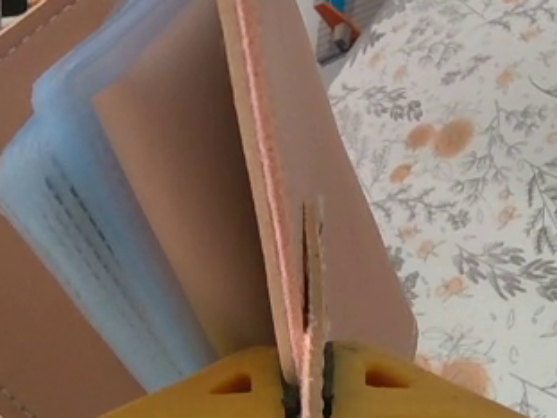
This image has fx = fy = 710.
distance from camera to pixel 9,309 = 0.118 m
depth to pixel 539,119 = 0.528 m
pixel 432,207 z-depth = 0.562 m
pixel 22,34 distance to camera = 0.117 m
more distant: pixel 532,201 or pixel 488,6 = pixel 488,6
distance camera to pixel 498,217 = 0.507 m
